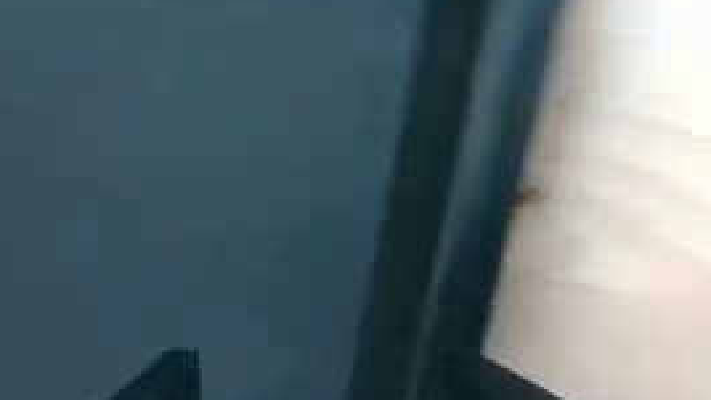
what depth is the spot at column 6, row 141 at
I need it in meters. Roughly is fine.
0.16
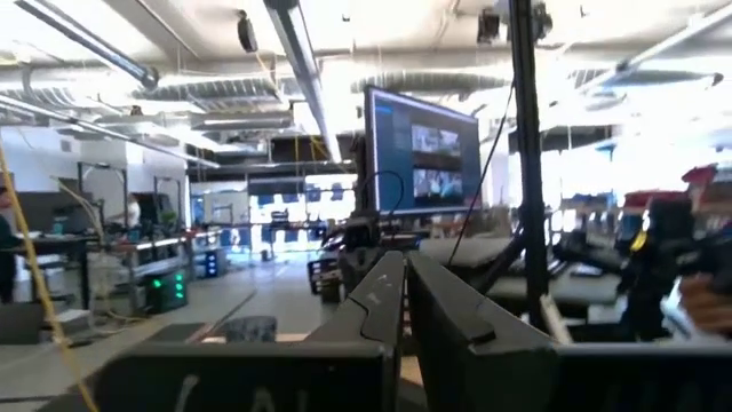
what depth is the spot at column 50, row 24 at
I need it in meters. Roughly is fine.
3.04
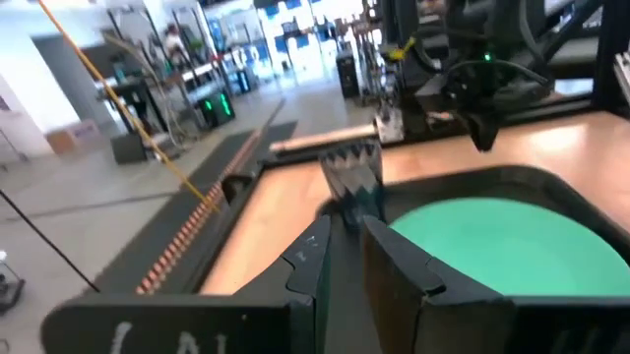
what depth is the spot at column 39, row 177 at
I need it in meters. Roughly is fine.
4.72
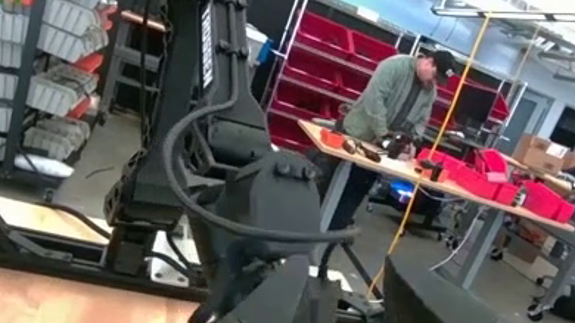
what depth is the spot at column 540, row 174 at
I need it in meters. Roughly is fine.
3.09
